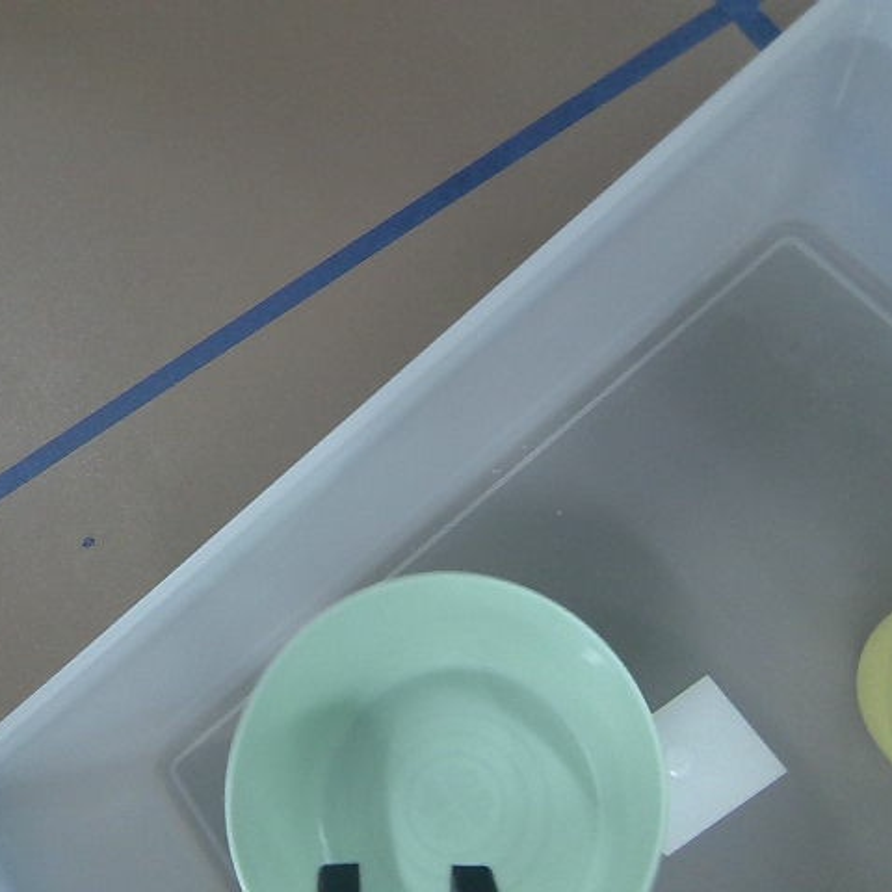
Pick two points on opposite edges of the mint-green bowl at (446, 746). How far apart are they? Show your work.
Actual size: about 11.0 cm
Edge pixels: (236, 732), (656, 732)
Apparent size = 656 - 236 = 420 px
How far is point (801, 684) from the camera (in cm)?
26.1
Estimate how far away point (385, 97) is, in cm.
34.2
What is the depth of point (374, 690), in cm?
26.1
